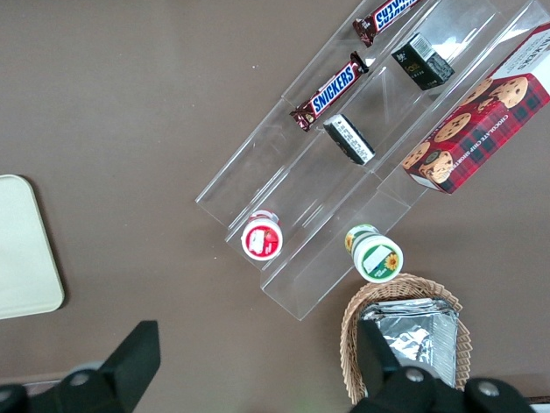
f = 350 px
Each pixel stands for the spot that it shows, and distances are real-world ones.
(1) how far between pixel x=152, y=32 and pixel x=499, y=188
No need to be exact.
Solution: 64cm
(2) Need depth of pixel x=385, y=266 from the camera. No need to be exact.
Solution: 38cm
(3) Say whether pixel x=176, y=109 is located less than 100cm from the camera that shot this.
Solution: Yes
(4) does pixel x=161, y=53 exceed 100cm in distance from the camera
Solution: No
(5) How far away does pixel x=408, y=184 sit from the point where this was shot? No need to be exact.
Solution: 52cm
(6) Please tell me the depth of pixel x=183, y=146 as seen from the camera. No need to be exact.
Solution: 59cm
